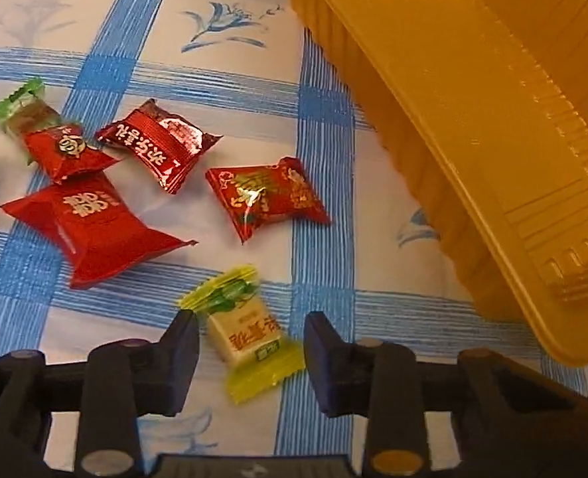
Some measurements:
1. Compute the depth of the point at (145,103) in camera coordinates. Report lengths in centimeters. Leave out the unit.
20.9
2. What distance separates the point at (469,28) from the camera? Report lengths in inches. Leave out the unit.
12.0
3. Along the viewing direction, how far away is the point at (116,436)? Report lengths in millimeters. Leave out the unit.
67
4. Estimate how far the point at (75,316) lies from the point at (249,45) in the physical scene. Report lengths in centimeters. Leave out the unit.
17.4
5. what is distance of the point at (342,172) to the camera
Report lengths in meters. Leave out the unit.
0.229
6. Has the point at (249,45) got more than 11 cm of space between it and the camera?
Yes
